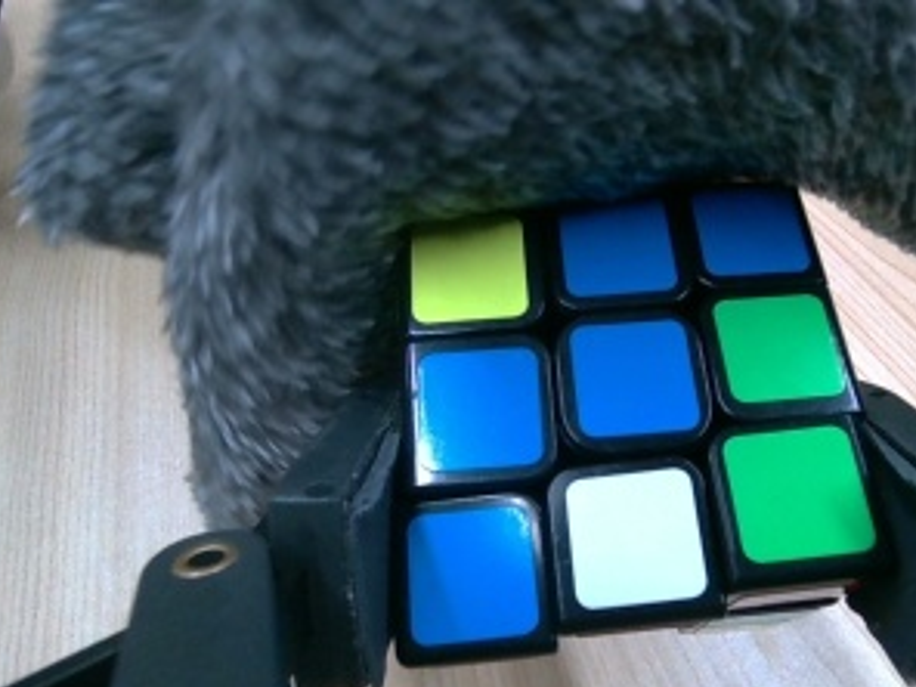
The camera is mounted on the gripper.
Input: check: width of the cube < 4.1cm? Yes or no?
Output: no
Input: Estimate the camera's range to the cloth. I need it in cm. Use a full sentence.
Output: As far as I can tell, the cloth is 8.8cm from the camera.
